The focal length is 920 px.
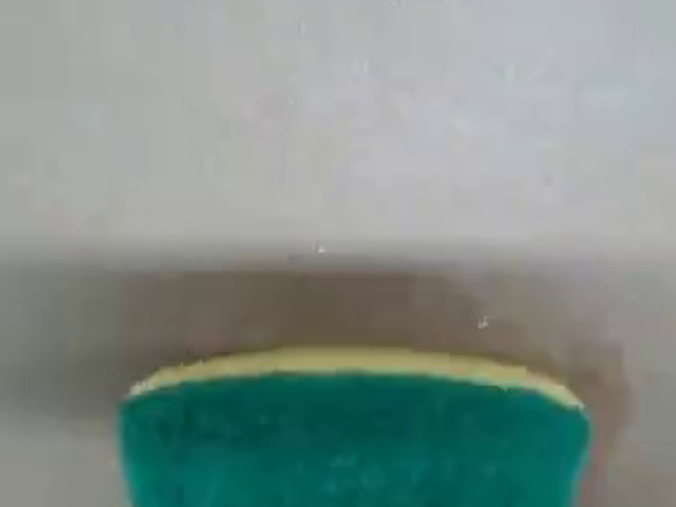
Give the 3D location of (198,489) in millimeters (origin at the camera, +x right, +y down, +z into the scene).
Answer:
(-19, 32, 123)

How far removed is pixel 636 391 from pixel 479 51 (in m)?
0.07

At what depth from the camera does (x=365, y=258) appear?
166mm

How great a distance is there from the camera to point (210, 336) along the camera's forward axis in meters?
0.17

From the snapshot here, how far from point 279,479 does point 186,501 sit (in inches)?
0.53

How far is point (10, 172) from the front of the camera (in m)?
0.17

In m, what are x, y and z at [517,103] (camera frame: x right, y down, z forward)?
(0.032, -0.026, 0.164)

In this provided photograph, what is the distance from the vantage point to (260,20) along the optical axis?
0.17 meters

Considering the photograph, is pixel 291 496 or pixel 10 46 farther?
pixel 10 46

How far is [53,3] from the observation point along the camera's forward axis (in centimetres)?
16.9

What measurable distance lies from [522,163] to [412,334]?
36 mm

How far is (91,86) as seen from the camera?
169mm

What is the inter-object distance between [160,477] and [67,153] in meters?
0.07

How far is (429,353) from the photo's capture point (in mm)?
166

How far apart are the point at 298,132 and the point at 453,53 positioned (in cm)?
3.0

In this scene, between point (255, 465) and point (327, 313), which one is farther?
point (327, 313)

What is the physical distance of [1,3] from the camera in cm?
17.0

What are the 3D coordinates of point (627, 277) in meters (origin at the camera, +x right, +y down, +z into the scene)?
(0.052, 0.004, 0.163)

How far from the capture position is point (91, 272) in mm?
170

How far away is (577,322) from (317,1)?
7.2cm
